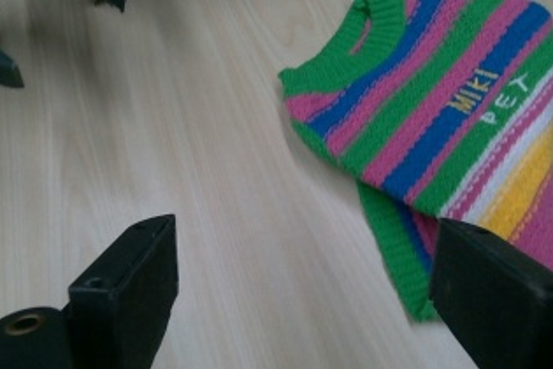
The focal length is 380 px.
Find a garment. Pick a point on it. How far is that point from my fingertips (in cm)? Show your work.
Where the fingertips would meet: pixel (296, 233), depth: about 11.2 cm
Garment: pixel (420, 101), depth: about 22.5 cm
Ahead = object depth - fingertip depth = 22.5 - 11.2 = 11.3 cm
Right of the fingertips: about 8.2 cm
Down from the fingertips: about -7.1 cm
Straight-line distance = sqrt(ahead^2 + right^2 + down^2) = sqrt(11.3^2 + 8.2^2 + (-7.1)^2) = 15.7 cm
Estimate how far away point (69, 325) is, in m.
0.063
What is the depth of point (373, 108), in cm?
22.6
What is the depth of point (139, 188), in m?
0.240
